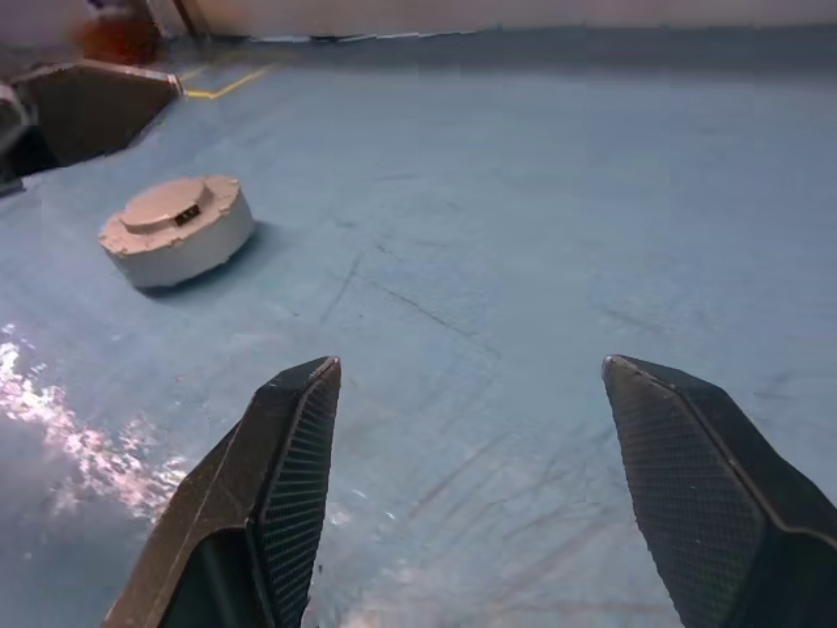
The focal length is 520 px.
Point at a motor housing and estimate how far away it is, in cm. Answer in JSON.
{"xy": [177, 230], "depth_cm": 30.9}
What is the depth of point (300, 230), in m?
0.357
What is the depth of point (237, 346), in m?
0.283
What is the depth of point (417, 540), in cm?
18.5
